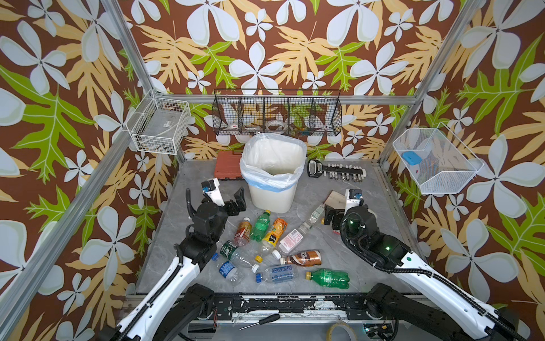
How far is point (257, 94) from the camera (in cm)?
94.2
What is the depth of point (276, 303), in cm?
77.3
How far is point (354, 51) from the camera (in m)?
0.80
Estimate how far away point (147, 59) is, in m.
0.83
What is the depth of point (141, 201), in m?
0.87
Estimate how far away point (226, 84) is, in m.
0.91
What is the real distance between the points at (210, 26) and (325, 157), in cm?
84.8
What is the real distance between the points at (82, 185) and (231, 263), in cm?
54.2
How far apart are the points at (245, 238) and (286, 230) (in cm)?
18.8
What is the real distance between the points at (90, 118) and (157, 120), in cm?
27.4
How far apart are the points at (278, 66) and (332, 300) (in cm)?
93.7
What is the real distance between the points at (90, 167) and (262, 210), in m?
0.65
